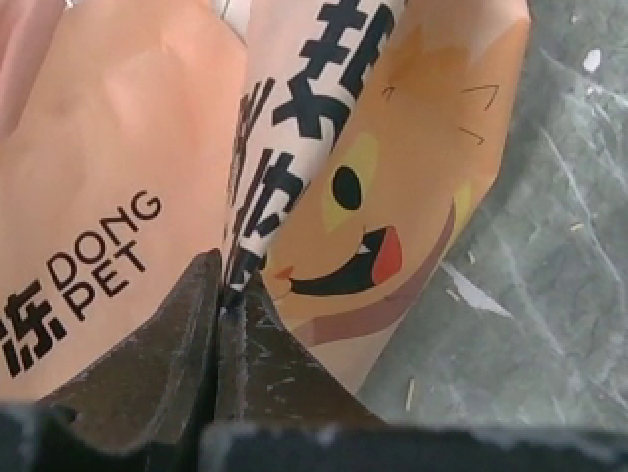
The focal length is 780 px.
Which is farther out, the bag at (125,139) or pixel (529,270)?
pixel (529,270)
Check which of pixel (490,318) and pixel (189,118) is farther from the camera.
pixel (490,318)
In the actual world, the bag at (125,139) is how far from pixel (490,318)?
15 centimeters
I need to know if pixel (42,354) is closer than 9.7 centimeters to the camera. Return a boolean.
false
